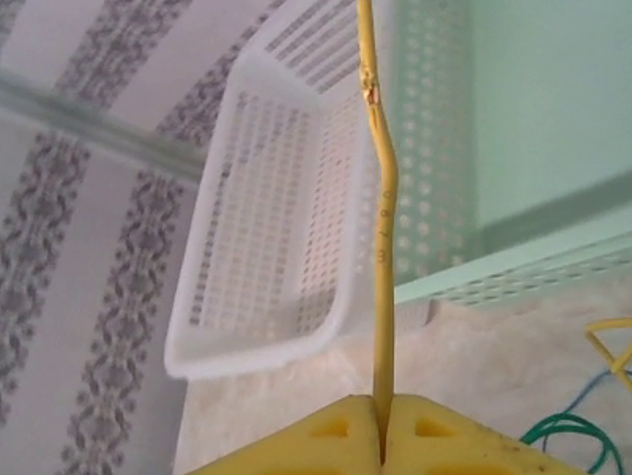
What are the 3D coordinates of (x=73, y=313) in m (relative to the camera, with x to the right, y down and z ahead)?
(-0.287, 0.089, 0.778)

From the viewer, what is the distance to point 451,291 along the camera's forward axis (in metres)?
0.364

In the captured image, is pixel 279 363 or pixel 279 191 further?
pixel 279 191

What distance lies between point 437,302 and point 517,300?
0.253 feet

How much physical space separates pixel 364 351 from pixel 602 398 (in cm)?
21.4

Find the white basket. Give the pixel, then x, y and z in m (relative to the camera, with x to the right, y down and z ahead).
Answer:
(271,267), at (-0.041, 0.028, 0.609)

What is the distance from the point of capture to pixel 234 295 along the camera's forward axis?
58.7 cm

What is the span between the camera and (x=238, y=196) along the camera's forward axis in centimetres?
61.9

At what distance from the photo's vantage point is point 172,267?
0.866 meters

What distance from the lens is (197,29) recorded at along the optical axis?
68.3 cm

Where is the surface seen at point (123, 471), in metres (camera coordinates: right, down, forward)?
(-0.219, 0.267, 0.756)

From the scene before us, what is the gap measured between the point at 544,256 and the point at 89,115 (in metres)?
0.710

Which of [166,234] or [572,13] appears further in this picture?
[166,234]

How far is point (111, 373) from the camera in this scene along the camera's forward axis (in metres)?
0.781

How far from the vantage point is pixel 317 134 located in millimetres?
666

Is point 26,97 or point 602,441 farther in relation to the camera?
point 26,97

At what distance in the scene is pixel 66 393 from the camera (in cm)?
74.7

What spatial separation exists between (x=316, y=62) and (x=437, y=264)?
31.8 cm
